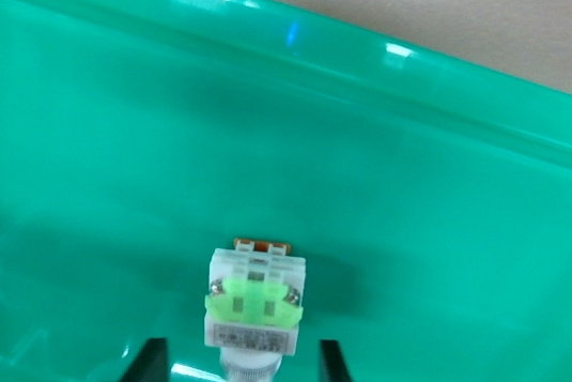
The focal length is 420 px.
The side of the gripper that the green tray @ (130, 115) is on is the left.
